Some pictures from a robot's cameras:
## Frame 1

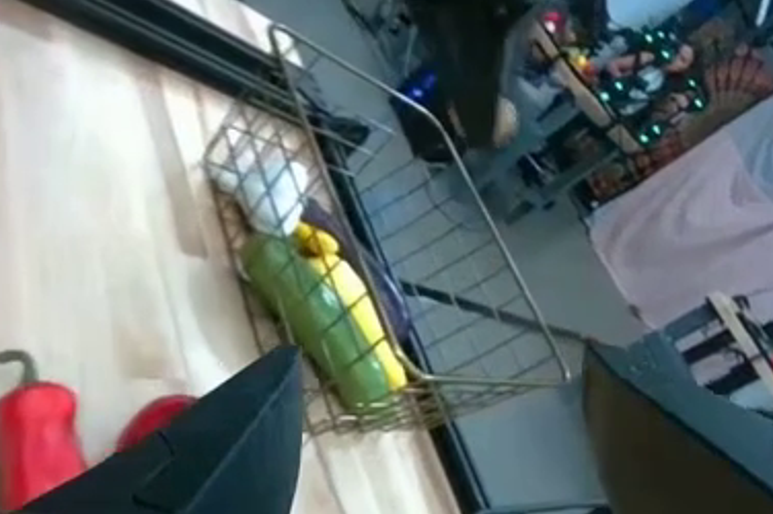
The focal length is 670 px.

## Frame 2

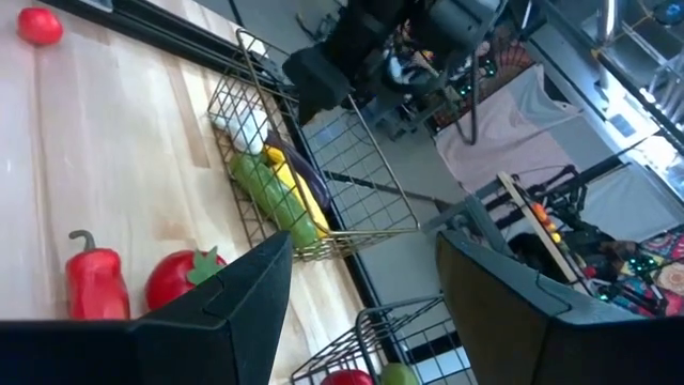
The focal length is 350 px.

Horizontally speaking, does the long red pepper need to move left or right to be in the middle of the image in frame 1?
right
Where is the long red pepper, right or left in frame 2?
left
